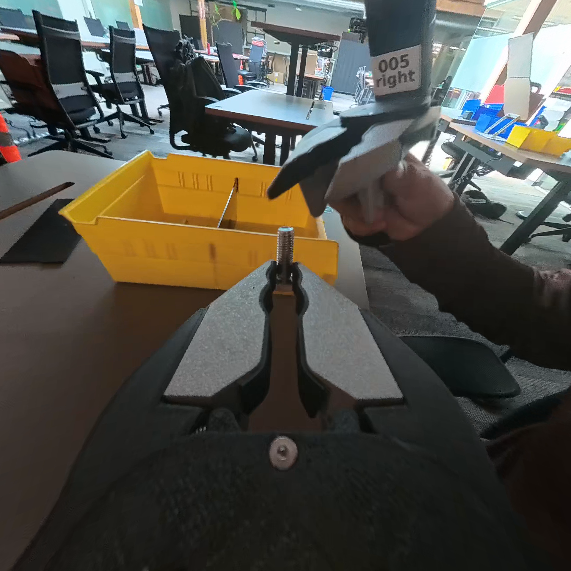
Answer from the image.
- the yellow bin at (197, 247) z distance from camera: 0.262 m
- Distance (the yellow bin at (197, 247), point (374, 275)): 1.544 m
- far object point (128, 157) vs point (129, 308): point (128, 157)
- range point (491, 102) to point (335, 568): 3.970 m
